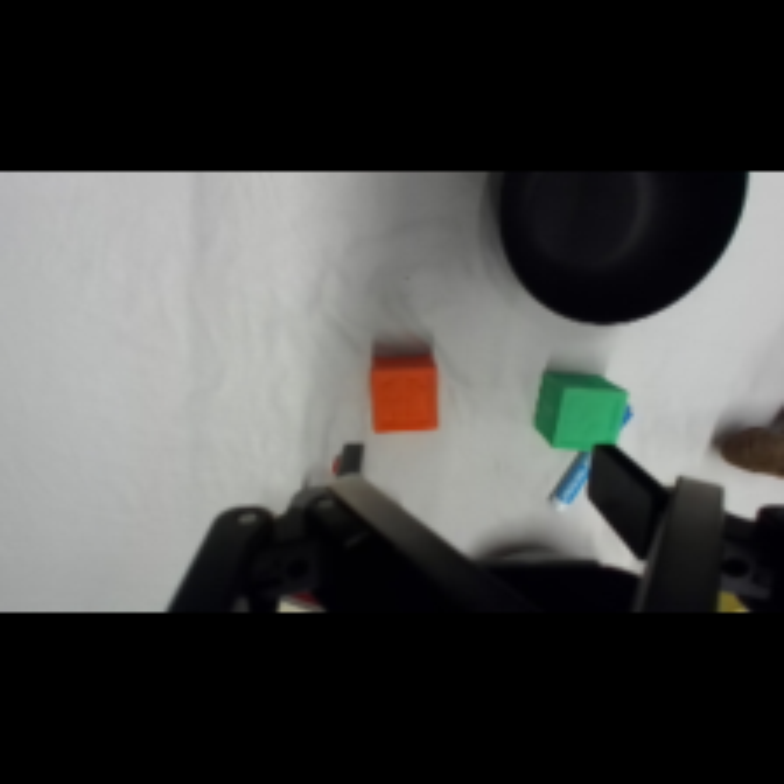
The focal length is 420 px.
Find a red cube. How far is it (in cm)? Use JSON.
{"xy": [404, 390], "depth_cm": 35.5}
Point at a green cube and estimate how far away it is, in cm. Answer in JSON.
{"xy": [579, 407], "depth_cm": 36.1}
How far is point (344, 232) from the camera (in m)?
0.362
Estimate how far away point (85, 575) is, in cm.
46.2
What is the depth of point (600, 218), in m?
0.356
